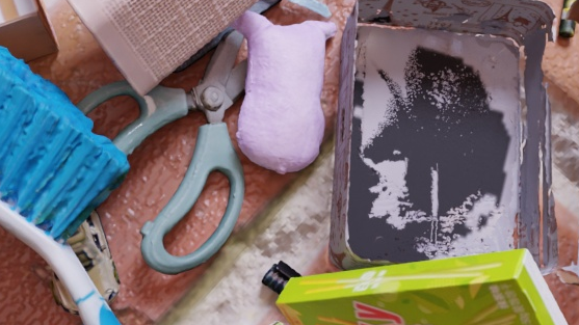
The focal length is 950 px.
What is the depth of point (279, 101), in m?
0.602
